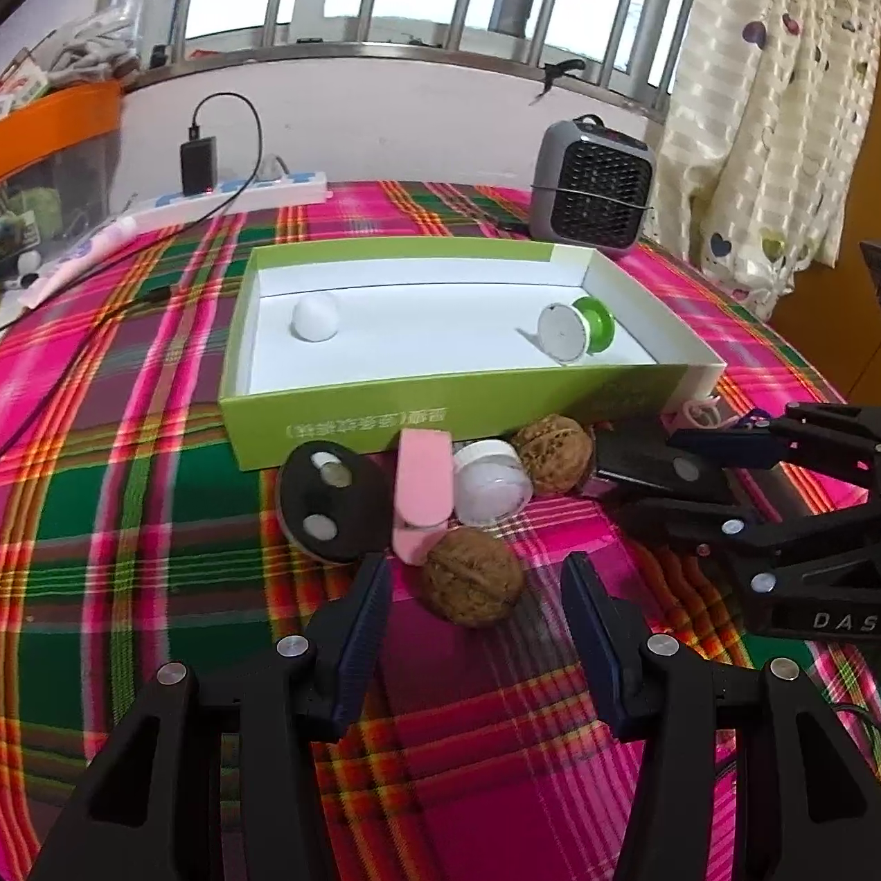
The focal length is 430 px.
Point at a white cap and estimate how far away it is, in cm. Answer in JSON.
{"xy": [490, 483], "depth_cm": 13.7}
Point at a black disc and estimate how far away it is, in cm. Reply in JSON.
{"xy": [323, 500], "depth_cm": 12.3}
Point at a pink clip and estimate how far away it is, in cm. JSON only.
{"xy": [421, 492], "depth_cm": 12.8}
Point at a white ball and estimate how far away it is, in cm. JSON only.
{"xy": [314, 316], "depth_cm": 19.1}
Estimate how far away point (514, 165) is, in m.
0.593
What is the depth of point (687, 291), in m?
0.381
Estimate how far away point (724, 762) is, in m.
0.098
